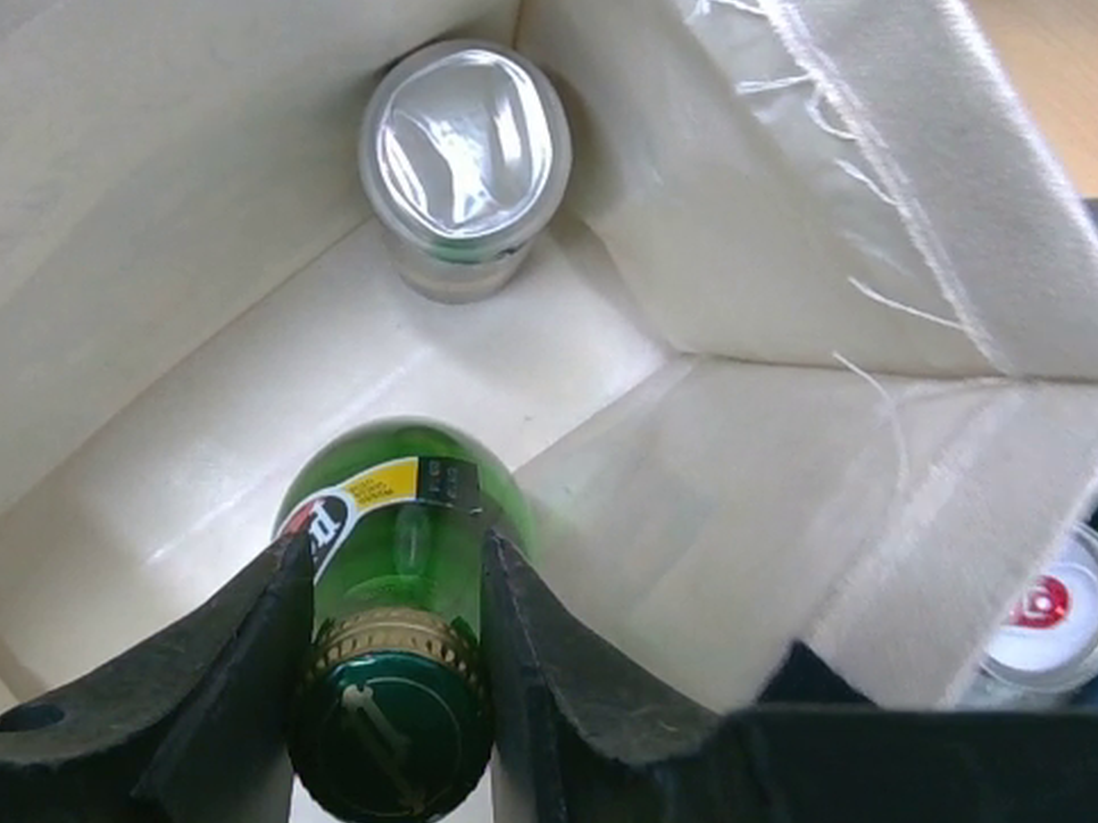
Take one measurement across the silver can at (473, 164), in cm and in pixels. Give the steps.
Actual size ≈ 5.4 cm
Edge pixels: (374, 204), (568, 126)
Apparent size = √((568 - 374)² + (204 - 126)²) = 209 px
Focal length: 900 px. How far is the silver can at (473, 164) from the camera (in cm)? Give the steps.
Distance from the camera = focal length · actual size / apparent size = 900 · 5.4 / 209 = 23.3 cm
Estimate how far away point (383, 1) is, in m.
0.20
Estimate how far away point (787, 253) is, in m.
0.20
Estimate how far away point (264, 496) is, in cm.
37.6
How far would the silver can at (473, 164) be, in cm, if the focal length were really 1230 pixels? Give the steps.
Distance from the camera = focal length · actual size / apparent size = 1230 · 5.4 / 209 = 31.8 cm
